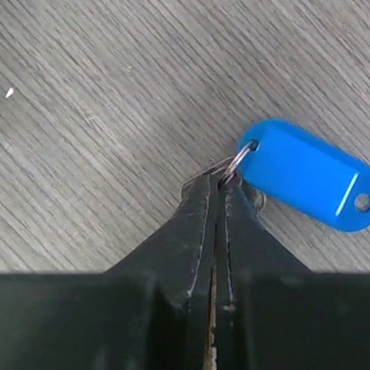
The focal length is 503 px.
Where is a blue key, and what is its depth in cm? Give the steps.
Location: (310, 177)
Endpoints: (296, 208), (327, 144)
Size in pixels = sqrt((327 - 296)^2 + (208 - 144)^2) = 71 px
Physical size ≈ 2.1 cm
Depth = focal length * physical size / size in pixels = 503 * 2.1 / 71 = 14.9 cm
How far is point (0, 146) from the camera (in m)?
0.150
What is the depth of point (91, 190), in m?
0.152
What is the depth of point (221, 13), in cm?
15.1
